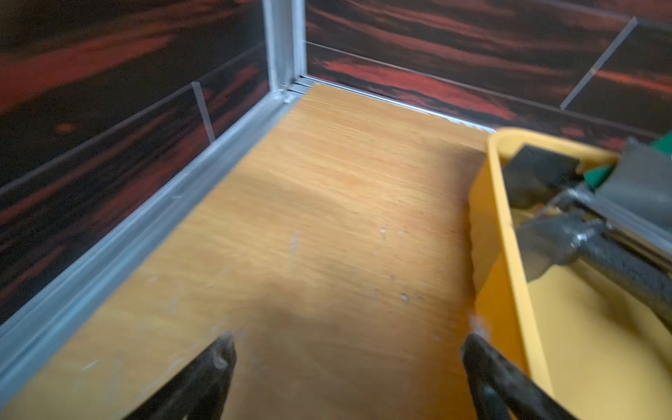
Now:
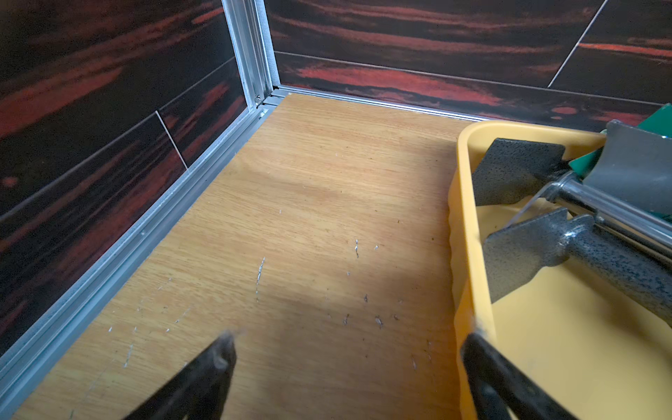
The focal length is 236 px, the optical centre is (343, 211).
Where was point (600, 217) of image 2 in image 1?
[609, 225]
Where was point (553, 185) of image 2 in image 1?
[568, 193]
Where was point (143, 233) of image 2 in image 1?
[174, 196]
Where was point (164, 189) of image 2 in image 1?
[191, 159]
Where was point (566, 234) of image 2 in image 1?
[578, 236]
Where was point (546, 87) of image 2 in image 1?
[558, 108]
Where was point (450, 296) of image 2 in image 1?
[469, 283]
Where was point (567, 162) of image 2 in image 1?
[581, 174]
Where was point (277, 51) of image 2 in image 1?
[308, 42]
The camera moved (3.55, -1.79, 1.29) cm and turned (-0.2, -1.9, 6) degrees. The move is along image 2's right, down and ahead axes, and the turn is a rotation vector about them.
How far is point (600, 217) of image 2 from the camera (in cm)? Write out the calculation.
In image 1: (609, 225)
Lens distortion: small
Without the rotation = (609, 225) rotated by (0.2, 1.9, -6) degrees = (627, 195)
Parallax in x = 627 - 600 = 27 px
Pixels from centre = 627 - 343 = 284 px
Depth = (focal length × move right - pixels from centre × move ahead) / parallax = (236 × 3.55 - 284 × 1.29) / 27 = (837.8 - 366.36) / 27 = 471.44 / 27 = 17.5 cm
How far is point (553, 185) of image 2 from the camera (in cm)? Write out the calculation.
In image 1: (568, 193)
Lens distortion: small
Without the rotation = (568, 193) rotated by (0.2, 1.9, -6) degrees = (580, 167)
Parallax in x = 580 - 553 = 27 px
Pixels from centre = 580 - 343 = 237 px
Depth = (focal length × move right - pixels from centre × move ahead) / parallax = (236 × 3.55 - 237 × 1.29) / 27 = (837.8 - 305.73) / 27 = 532.07 / 27 = 19.7 cm
